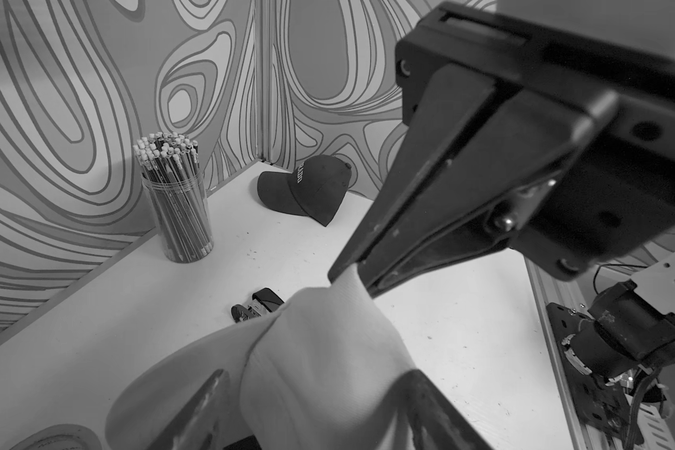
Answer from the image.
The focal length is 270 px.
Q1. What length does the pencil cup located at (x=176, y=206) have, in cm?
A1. ~20.0 centimeters

